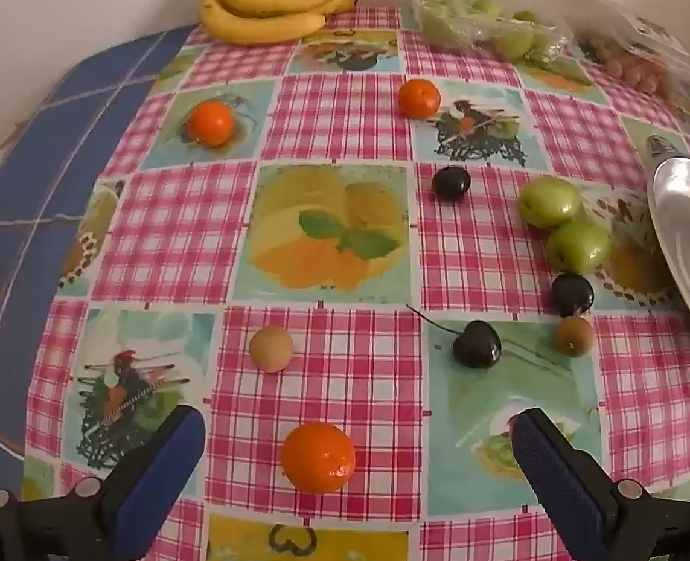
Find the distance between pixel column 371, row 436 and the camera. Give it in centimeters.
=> 19.1 cm
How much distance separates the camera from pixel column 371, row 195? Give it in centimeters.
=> 26.4 cm
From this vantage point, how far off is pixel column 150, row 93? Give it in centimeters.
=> 35.5 cm
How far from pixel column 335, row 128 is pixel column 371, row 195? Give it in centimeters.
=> 8.1 cm
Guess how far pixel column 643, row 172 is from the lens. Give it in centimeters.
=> 27.3 cm
